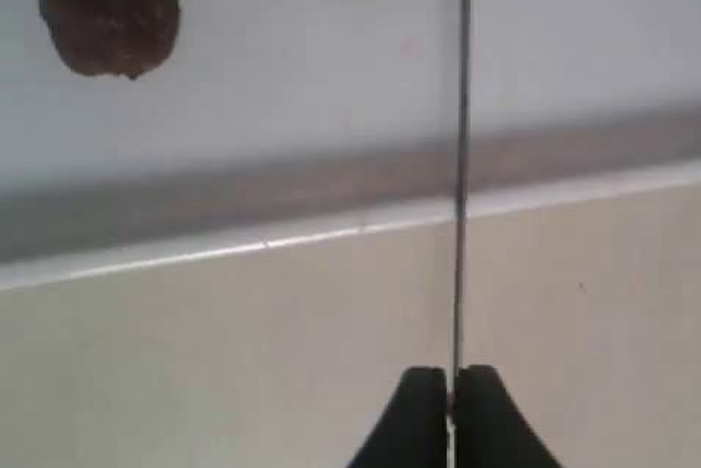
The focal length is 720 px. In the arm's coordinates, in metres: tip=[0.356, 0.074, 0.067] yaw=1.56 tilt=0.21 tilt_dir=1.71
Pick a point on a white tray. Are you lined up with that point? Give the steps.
White tray: at (297, 118)
Going straight down, the gripper lands at: (385, 250)
Gap right in the image ≈ -0.021 m
Gap up in the image ≈ 0.036 m
Image right, in the arm's axes = (cos(yaw), sin(yaw)) = (cos(1.56), sin(1.56)) = (0.011, 1.000)
Image up, in the arm's axes = (-sin(yaw), cos(yaw)) = (-1.000, 0.011)
Move = gap right × image right + gap up × image up = -0.021 × (0.011, 1.000) + 0.036 × (-1.000, 0.011) = (-0.036, -0.021) m
Goal = tip + move = (0.356, 0.074) + (-0.036, -0.021) = (0.320, 0.053) m
Length of the move = √((-0.036)² + (-0.021)²) = 0.042 m
Lined up (within 0.02 m)? 0.042 ≥ 0.02, so no
